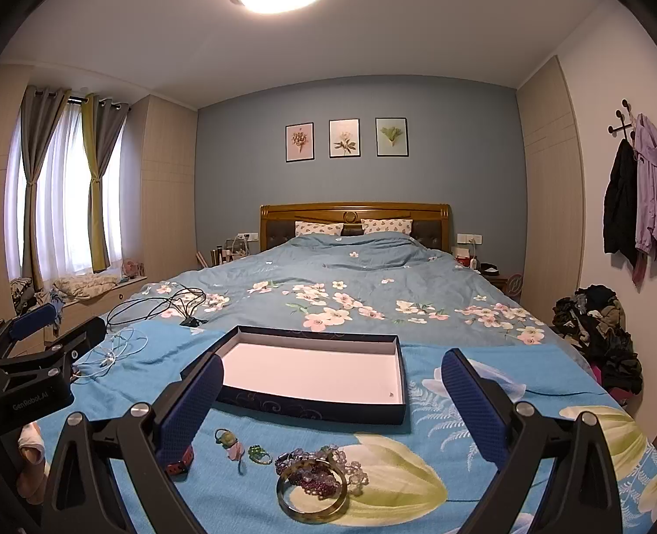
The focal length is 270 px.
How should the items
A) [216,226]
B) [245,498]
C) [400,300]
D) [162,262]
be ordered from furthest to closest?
[216,226], [162,262], [400,300], [245,498]

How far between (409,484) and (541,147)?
8.657 feet

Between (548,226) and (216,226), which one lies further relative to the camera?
(216,226)

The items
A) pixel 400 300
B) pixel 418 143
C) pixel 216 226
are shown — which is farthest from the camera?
pixel 216 226

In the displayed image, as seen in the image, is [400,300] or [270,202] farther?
[270,202]

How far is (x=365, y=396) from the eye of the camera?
1.050ft

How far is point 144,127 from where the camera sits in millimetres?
1942

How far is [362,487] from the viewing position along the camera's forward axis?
7.05 inches

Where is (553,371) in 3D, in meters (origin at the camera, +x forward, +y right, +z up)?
(0.299, 0.372, -0.166)

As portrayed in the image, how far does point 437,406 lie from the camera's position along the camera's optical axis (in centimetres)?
28.5

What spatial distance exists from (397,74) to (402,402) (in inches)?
112.39

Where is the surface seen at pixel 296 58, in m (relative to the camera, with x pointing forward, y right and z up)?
(1.866, -0.296, 1.890)

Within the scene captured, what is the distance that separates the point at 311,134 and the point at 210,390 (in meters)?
2.723

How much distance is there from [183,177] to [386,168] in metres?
2.222

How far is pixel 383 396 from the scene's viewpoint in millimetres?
319

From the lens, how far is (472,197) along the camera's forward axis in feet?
7.220

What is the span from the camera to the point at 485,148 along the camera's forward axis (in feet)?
6.803

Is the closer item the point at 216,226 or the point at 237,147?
the point at 237,147

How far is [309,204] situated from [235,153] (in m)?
1.083

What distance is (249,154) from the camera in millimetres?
2622

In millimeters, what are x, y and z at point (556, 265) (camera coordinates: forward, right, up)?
(1571, 1831, 40)

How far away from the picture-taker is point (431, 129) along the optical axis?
216.7 centimetres

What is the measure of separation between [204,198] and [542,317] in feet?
12.117
